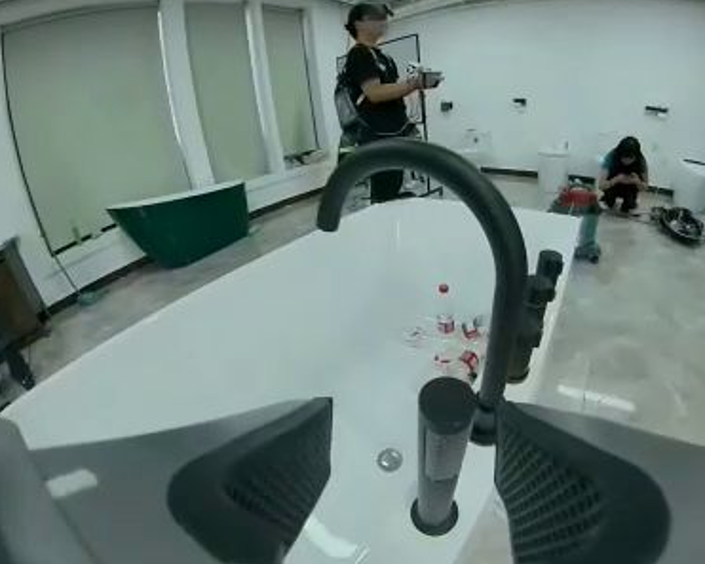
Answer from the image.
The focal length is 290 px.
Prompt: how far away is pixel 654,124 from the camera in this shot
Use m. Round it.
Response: 1.96 meters

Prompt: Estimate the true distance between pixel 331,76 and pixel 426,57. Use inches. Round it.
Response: 60 inches

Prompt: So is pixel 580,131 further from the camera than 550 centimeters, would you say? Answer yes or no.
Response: no

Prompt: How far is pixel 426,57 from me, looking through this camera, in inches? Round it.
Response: 142 inches

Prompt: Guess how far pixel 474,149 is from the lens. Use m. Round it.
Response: 3.44 meters

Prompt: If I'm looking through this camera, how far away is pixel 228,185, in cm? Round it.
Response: 271 centimeters

